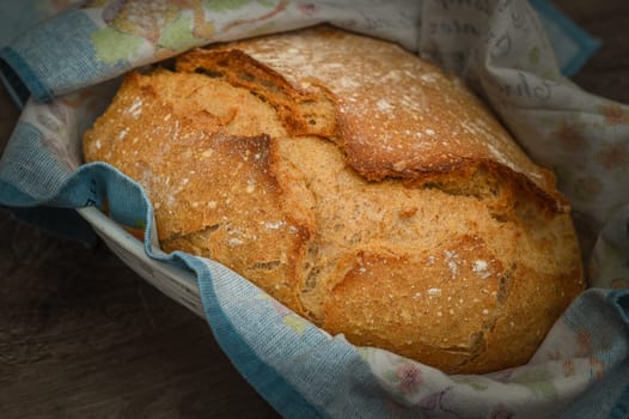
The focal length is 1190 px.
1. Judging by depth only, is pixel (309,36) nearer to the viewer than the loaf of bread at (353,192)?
No
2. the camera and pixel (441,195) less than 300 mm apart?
No
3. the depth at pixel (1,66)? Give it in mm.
646 mm
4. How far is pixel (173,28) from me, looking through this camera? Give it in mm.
646 mm
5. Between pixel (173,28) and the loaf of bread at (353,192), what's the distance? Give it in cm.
14.2 cm
